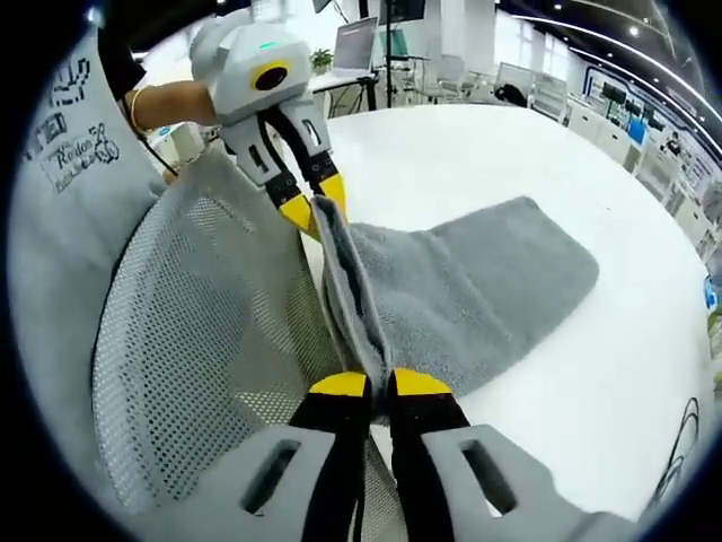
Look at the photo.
Input: Estimate how far from the lens pixel <499, 93> is. Report lengths in centimetres. Tell me briefly.
Output: 186.8 centimetres or so.
Input: Give the 3D distance separating pixel <499, 93> and pixel <447, 190>. Report lengths in centimetres. Tell me briefly.
Output: 263.8 centimetres
Input: What is the distance between the camera and pixel <300, 270>? Report lengths in centimetres. Tell me briefly.
Output: Maybe 27.1 centimetres.
Input: Distance from camera: which is greater, pixel <278, 329> or pixel <429, 164>? Tell me briefly.
Output: Pixel <429, 164>.
Input: Relative to the camera, is pixel <549, 332> nearer than pixel <447, 190>?
Output: yes
Input: How far is pixel <351, 254> located from pixel <429, 164>? Report lengths in centimetres. Tell me briefly.
Output: 33.3 centimetres or so.
Input: How far does pixel <351, 254> lie from the point of view of this shot? Report lengths in centimetres. Tell me briefly.
Output: Maybe 16.0 centimetres.
Input: What is the distance between pixel <549, 332> and pixel <278, 329>, measured point to point? Report lengths in centimetres. Tell me briefly.
Output: I'd say 27.1 centimetres.
